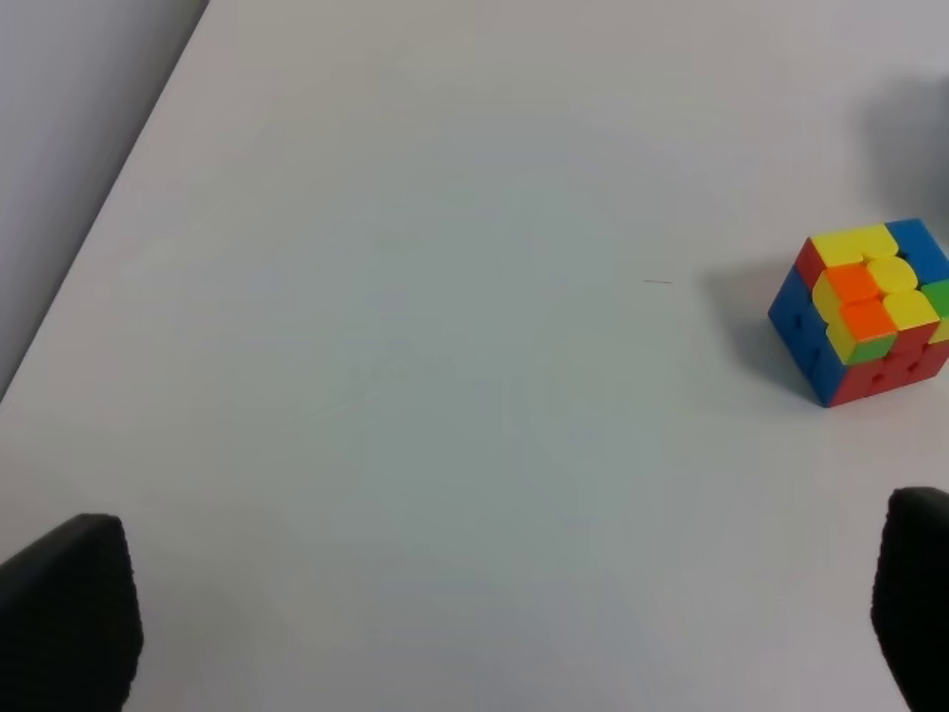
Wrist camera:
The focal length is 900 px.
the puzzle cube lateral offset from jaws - 156 mm to the right
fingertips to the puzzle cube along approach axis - 252 mm
